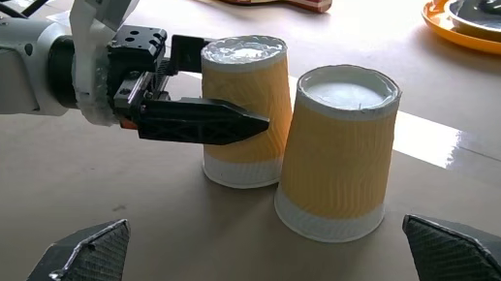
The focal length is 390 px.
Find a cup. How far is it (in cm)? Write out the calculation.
Pixel: (330, 192)
Edge pixels: (322, 241), (357, 66)
Size in pixels = sqrt((357 - 322)**2 + (241 - 66)**2) = 178 px
Physical size ~ 10.1 cm
Depth = focal length * physical size / size in pixels = 390 * 10.1 / 178 = 22.1 cm
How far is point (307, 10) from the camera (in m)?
0.558
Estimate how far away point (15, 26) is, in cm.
23.6
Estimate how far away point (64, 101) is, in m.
0.254
